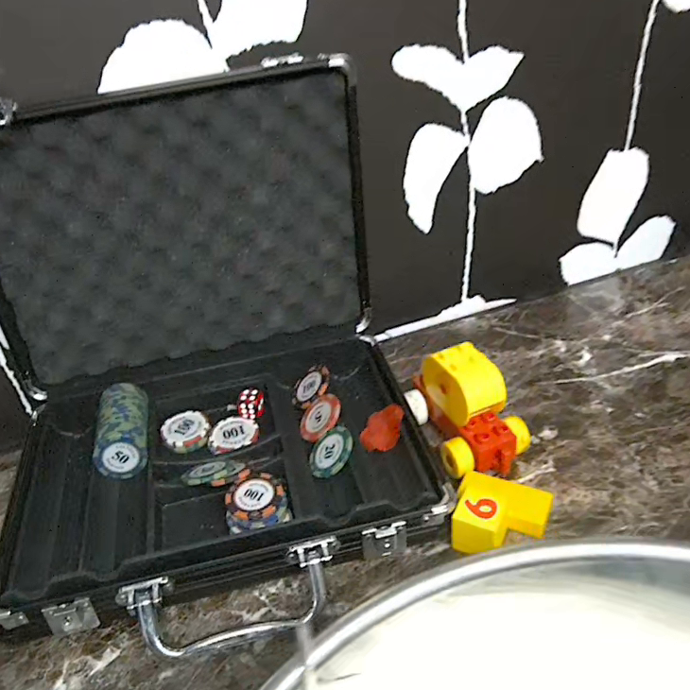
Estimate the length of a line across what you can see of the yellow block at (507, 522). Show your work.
Actual size ~ 6.1 cm
Edges: (456, 508), (543, 532)
Size in pixels = sqrt((543 - 456)**2 + (532 - 508)**2) = 90 px
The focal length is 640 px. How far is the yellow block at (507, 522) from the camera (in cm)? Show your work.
Depth = focal length * actual size / size in pixels = 640 * 6.1 / 90 = 43.4 cm
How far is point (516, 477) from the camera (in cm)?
46.1
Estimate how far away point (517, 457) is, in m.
0.477
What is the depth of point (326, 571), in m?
0.414
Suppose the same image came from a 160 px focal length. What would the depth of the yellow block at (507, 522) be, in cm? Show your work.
Depth = focal length * actual size / size in pixels = 160 * 6.1 / 90 = 10.8 cm
